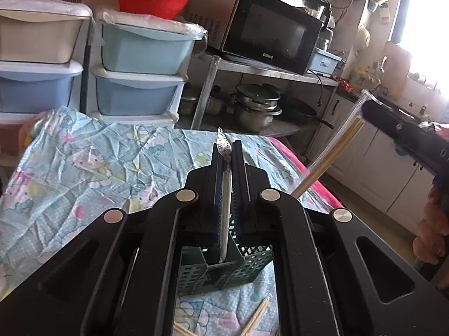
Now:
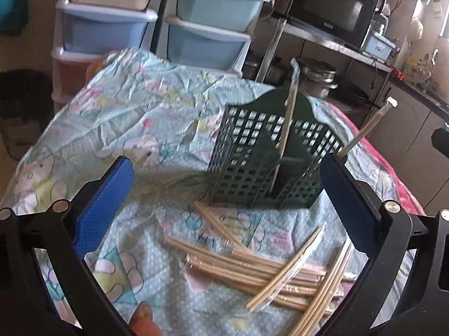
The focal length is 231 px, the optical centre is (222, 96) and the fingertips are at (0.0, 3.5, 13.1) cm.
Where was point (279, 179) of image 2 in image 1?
[216, 271]
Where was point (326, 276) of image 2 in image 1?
out of view
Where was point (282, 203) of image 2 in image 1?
[223, 284]
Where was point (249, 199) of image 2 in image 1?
[189, 288]
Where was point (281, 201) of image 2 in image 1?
[222, 283]
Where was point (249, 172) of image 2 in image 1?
[186, 268]
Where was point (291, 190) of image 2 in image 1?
[232, 274]
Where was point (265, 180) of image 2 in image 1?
[200, 277]
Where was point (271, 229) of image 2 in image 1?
[215, 312]
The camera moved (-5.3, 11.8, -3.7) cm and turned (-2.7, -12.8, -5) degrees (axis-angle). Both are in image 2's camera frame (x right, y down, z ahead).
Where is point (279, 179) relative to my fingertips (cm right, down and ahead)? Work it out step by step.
In image 1: (216, 271)
Lens distortion: too large to triangulate
Depth ≈ 29.3 cm
Right of the camera ≈ 7.7 cm
Down from the camera ≈ 11.3 cm
From the fingertips = (right, down, depth) - fingertips = (7.7, 11.3, 29.3) - (0.0, 3.5, 13.1) = (7.7, 7.8, 16.2) cm
Is that point where the fingertips would close? no
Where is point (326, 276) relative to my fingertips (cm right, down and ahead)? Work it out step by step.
In image 1: out of view, so can't triangulate
Depth ≈ 20.5 cm
Right of the camera ≈ 13.2 cm
Down from the camera ≈ 22.9 cm
From the fingertips = (right, down, depth) - fingertips = (13.2, 22.9, 20.5) - (0.0, 3.5, 13.1) = (13.2, 19.4, 7.4) cm
Is that point where the fingertips would close? no
